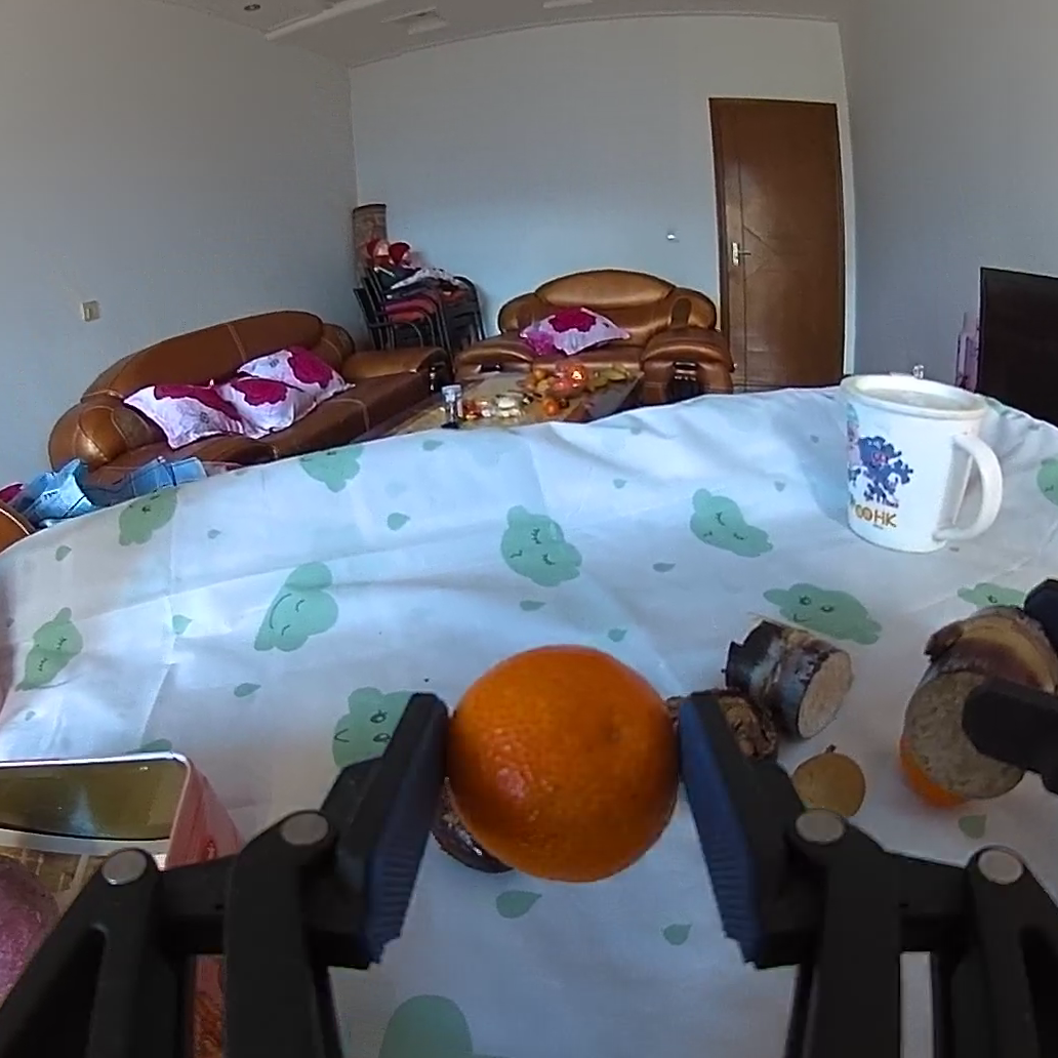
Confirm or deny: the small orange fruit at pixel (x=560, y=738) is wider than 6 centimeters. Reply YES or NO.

NO

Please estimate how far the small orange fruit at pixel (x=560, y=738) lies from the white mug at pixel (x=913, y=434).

308 millimeters

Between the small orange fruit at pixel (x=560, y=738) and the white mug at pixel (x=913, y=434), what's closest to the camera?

the small orange fruit

